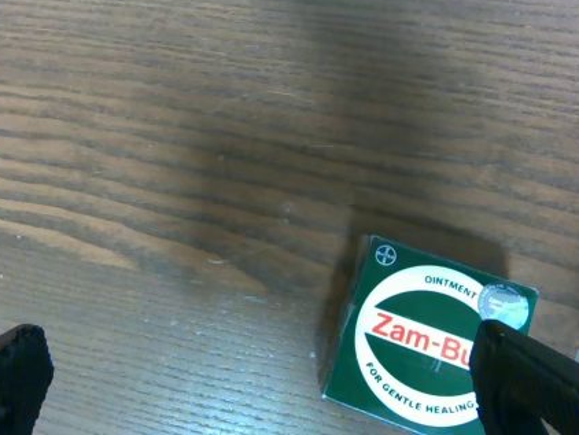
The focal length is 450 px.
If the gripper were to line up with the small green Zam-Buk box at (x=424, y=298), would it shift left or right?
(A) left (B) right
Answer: (B)
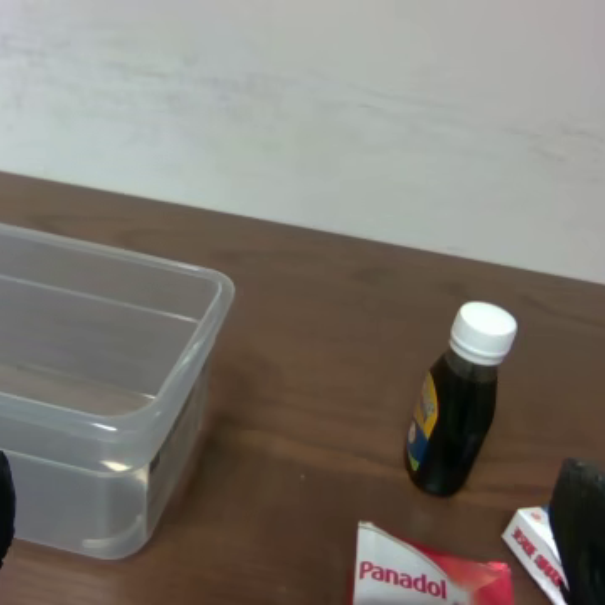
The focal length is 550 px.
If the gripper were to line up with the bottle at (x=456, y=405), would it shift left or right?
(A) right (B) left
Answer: (A)
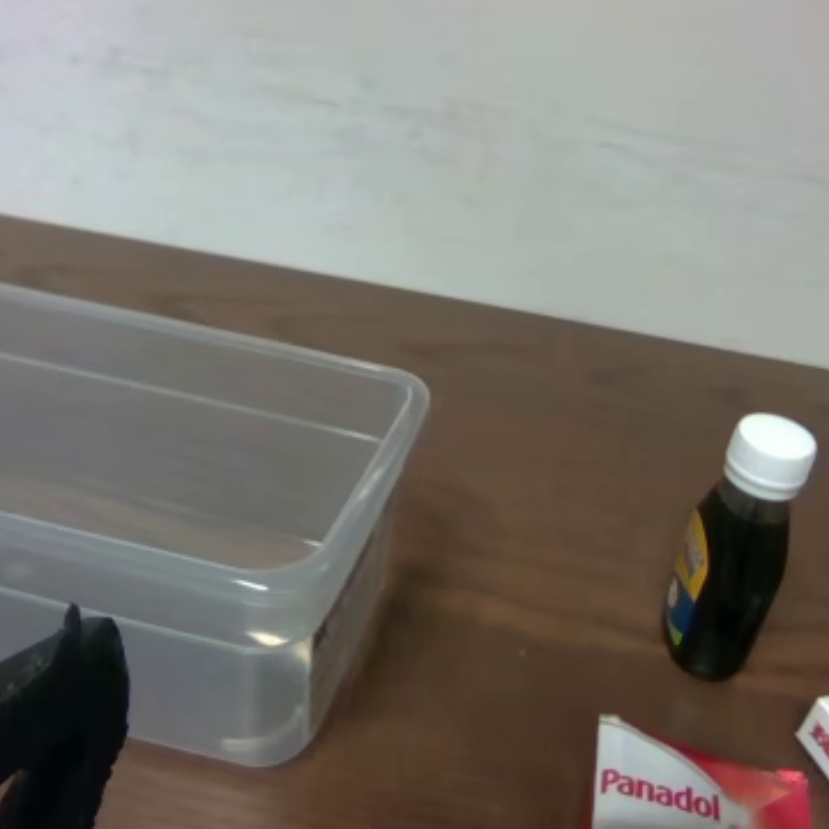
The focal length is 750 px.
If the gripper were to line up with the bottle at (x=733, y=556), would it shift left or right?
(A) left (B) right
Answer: (B)
